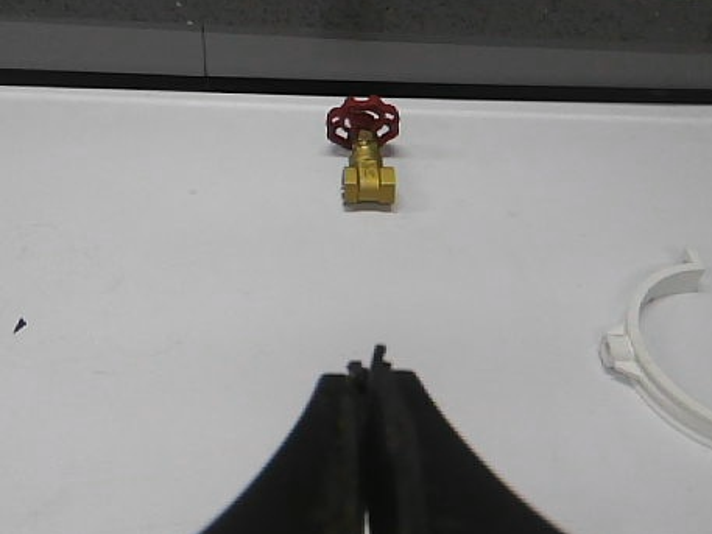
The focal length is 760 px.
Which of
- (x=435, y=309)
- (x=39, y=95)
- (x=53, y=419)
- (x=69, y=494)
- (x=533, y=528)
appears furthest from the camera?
(x=39, y=95)

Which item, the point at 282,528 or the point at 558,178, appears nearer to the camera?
the point at 282,528

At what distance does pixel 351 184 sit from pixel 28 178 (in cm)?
21.2

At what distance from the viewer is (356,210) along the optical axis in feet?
1.66

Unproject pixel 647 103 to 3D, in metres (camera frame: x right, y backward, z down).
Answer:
(0.237, -0.619, -0.133)

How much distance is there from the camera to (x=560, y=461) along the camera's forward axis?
0.38 meters

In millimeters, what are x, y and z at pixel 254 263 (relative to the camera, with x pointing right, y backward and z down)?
(-62, -465, -2)

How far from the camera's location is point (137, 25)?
549 mm

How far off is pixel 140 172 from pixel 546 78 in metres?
0.32

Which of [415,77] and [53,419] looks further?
[415,77]

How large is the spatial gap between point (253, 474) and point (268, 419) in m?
0.03

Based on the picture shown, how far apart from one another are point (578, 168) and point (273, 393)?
0.29 meters

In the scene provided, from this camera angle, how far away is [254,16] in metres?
0.55

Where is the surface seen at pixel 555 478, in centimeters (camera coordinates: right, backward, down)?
(9.7, -37.7, 10.3)

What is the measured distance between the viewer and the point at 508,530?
0.252 ft

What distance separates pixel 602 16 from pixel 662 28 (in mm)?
50

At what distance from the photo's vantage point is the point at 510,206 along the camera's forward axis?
51.9cm

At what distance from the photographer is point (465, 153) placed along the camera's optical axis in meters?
0.56

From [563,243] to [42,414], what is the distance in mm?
323

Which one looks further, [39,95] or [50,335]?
[39,95]

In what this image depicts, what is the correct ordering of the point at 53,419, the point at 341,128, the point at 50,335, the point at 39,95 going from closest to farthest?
the point at 53,419 < the point at 50,335 < the point at 341,128 < the point at 39,95

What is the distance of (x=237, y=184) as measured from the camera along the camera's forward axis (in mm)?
515

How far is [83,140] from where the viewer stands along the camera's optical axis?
0.54 m
